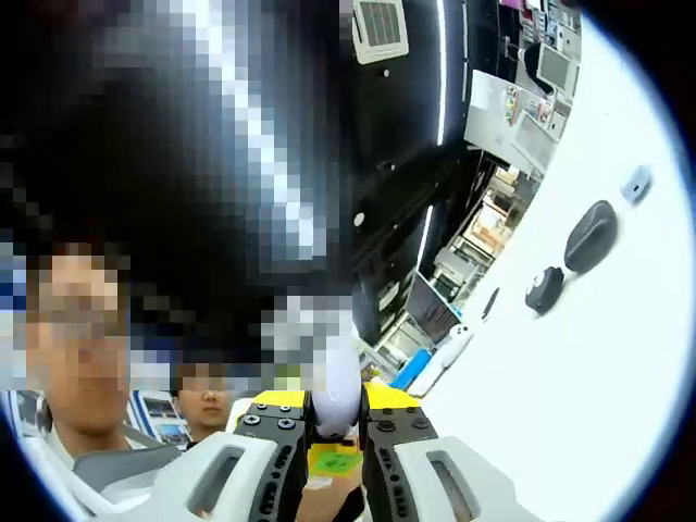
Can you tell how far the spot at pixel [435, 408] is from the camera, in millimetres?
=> ~359 mm
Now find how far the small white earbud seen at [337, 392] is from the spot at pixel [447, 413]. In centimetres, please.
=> ~30.7 cm
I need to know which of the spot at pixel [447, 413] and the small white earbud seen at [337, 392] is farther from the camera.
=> the spot at pixel [447, 413]
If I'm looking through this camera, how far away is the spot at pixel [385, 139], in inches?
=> ~104.8 in
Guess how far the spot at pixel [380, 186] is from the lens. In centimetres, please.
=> ~320.4 cm
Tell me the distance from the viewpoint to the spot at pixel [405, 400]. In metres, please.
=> ~0.083 m
